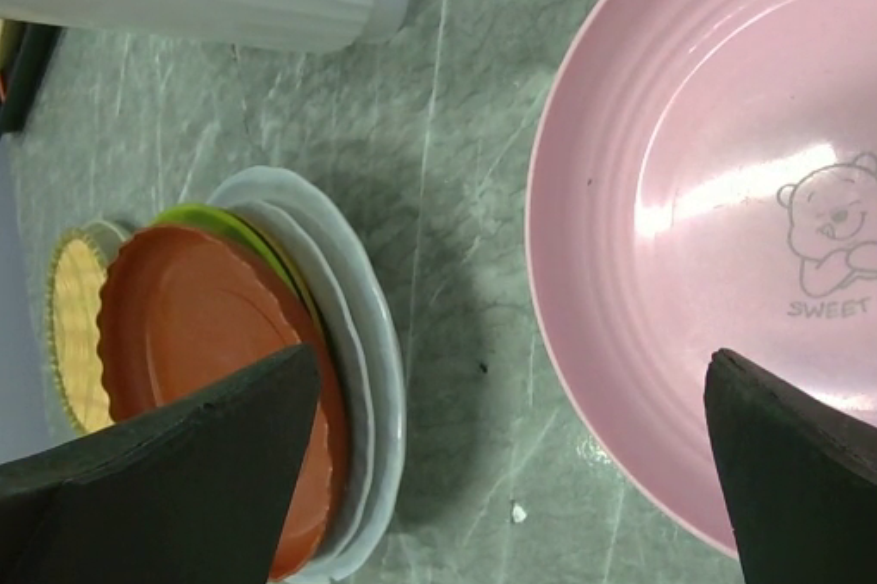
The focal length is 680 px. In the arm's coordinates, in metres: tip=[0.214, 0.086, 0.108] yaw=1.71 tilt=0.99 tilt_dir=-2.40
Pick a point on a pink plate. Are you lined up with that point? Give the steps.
Pink plate: at (802, 154)
Spot straight below the gripper: (719, 307)
Gap right in the image ≈ 0.024 m
Gap up in the image ≈ 0.050 m
Image right, in the arm's axes = (cos(yaw), sin(yaw)) = (cos(1.71), sin(1.71)) = (-0.139, 0.990)
Image up, in the arm's axes = (-sin(yaw), cos(yaw)) = (-0.990, -0.139)
Move = gap right × image right + gap up × image up = 0.024 × (-0.139, 0.990) + 0.050 × (-0.990, -0.139) = (-0.053, 0.017) m
Target = tip + move = (0.214, 0.086) + (-0.053, 0.017) = (0.161, 0.103) m
Distance to move = √((-0.053)² + 0.017²) = 0.056 m
Lined up (within 0.02 m)? 0.056 ≥ 0.02, so no
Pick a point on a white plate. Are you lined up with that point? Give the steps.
White plate: at (273, 186)
Spot straight below the gripper: (719, 307)
Gap right in the image ≈ -0.207 m
Gap up in the image ≈ 0.042 m
Image right, in the arm's axes = (cos(yaw), sin(yaw)) = (cos(1.71), sin(1.71)) = (-0.139, 0.990)
Image up, in the arm's axes = (-sin(yaw), cos(yaw)) = (-0.990, -0.139)
Move = gap right × image right + gap up × image up = -0.207 × (-0.139, 0.990) + 0.042 × (-0.990, -0.139) = (-0.013, -0.211) m
Target = tip + move = (0.214, 0.086) + (-0.013, -0.211) = (0.201, -0.125) m
Distance to move = √((-0.013)² + (-0.211)²) = 0.211 m
Lined up (within 0.02 m)? 0.211 ≥ 0.02, so no
